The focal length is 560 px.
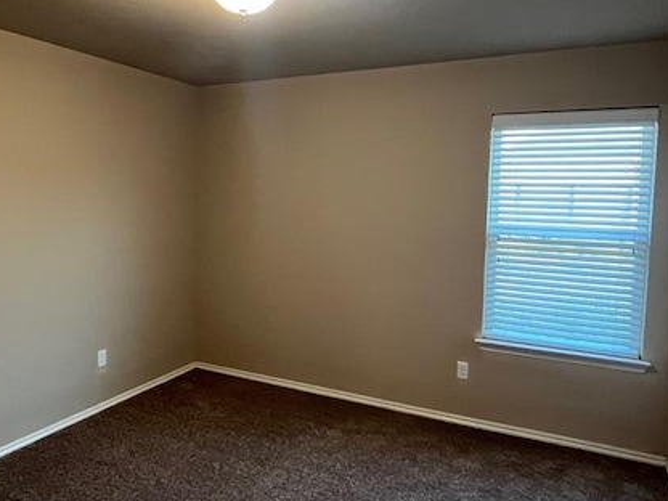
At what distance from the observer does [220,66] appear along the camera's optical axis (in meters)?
3.79

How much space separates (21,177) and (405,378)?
2777mm

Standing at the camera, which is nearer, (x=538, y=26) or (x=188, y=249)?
(x=538, y=26)

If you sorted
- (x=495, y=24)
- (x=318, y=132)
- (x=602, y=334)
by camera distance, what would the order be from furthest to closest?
(x=318, y=132), (x=602, y=334), (x=495, y=24)

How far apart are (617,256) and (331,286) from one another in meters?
1.84

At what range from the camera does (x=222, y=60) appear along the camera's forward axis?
142 inches

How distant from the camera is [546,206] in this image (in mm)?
3495

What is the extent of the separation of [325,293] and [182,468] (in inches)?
63.8

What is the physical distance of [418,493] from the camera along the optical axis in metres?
2.92

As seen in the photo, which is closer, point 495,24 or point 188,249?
point 495,24

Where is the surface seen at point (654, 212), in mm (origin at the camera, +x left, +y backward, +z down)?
(-1766, -3258, -214)

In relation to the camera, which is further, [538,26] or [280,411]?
[280,411]

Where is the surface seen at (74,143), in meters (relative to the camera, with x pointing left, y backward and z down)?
(1.64, -3.40, -0.68)

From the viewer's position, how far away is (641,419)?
3.40m

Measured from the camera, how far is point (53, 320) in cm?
337

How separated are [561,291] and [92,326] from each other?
3.00 meters

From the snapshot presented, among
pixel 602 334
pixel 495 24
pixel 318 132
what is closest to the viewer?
pixel 495 24

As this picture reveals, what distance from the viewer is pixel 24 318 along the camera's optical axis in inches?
125

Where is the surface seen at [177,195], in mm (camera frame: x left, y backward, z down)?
(1254, -4374, -443)

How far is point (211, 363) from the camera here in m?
4.70

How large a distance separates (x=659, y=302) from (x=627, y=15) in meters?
1.58

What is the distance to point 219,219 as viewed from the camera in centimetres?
451

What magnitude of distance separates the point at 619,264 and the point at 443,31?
5.50ft
